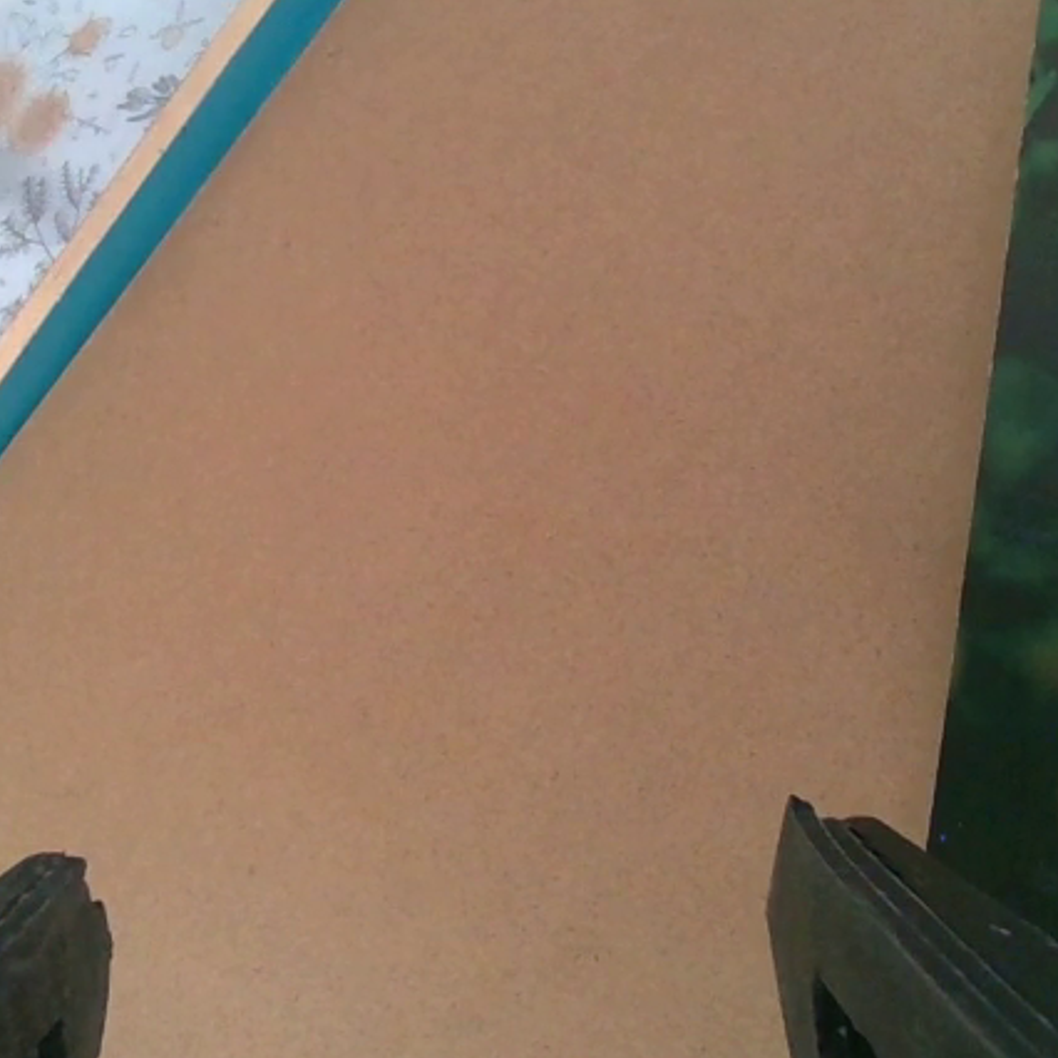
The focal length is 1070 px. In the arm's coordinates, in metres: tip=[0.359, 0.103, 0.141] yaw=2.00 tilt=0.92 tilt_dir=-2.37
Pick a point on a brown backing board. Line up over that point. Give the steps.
Brown backing board: pixel (435, 579)
Where the gripper would land: (724, 953)
Offset right in the picture ≈ -0.058 m
Offset up in the picture ≈ 0.085 m
Picture right, in the arm's axes = (cos(yaw), sin(yaw)) = (cos(2.00), sin(2.00)) = (-0.416, 0.909)
Picture up, in the arm's axes = (-sin(yaw), cos(yaw)) = (-0.909, -0.416)
Move = offset right × picture right + offset up × picture up = -0.058 × (-0.416, 0.909) + 0.085 × (-0.909, -0.416) = (-0.053, -0.088) m
New position = tip + move = (0.359, 0.103) + (-0.053, -0.088) = (0.306, 0.015) m
Distance to move = √((-0.053)² + (-0.088)²) = 0.103 m
Already lined up (within 0.02 m)? 0.103 ≥ 0.02, so no
